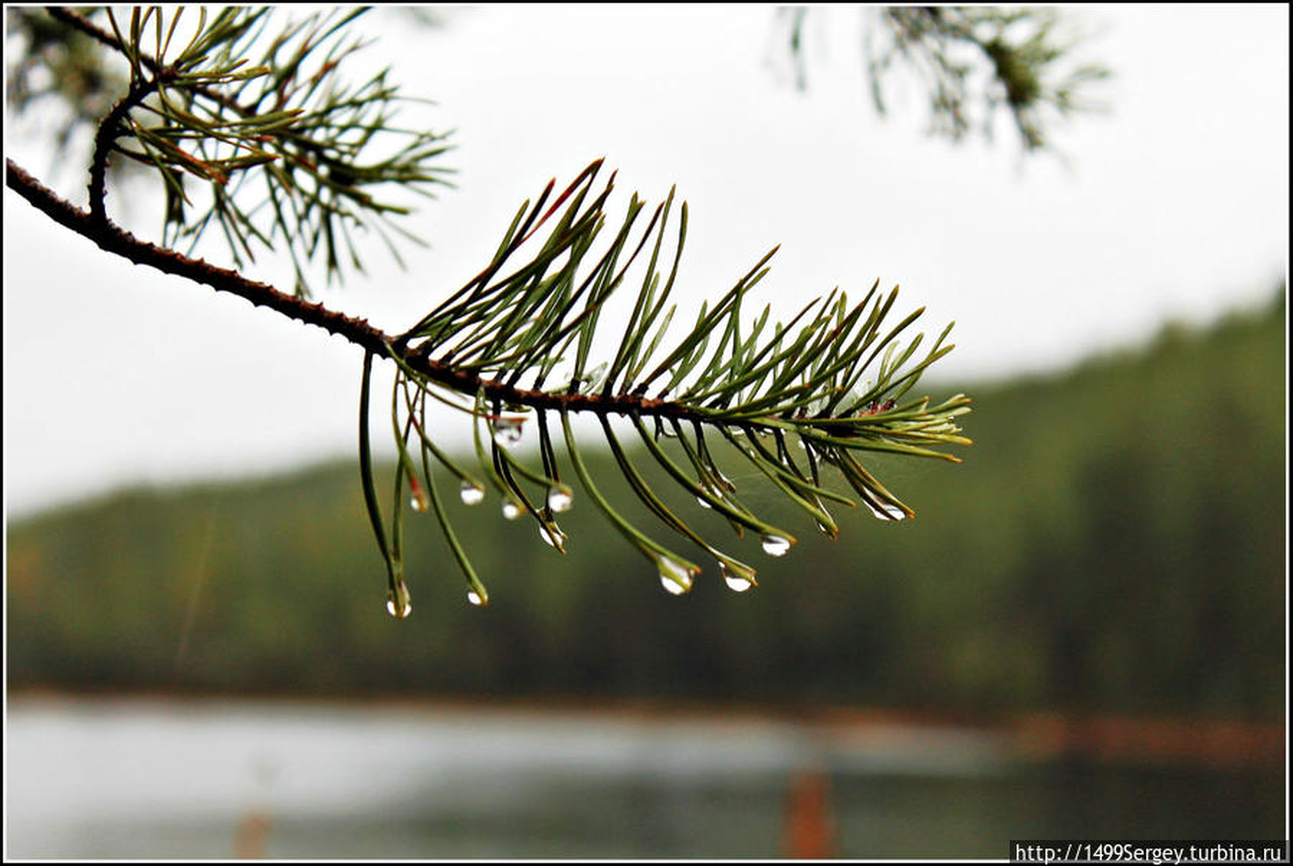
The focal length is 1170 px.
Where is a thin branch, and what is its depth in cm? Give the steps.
Location: (321, 315)
Endpoints: (5, 177), (741, 425)
Size in pixels = sqrt((741 - 5)^2 + (425 - 177)^2) = 777 px
True size ≈ 15.0 cm
Depth = focal length * true size / size in pixels = 1170 * 15.0 / 777 = 22.6 cm
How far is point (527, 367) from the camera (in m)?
0.226
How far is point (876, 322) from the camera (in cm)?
22.8
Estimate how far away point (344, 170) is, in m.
0.279
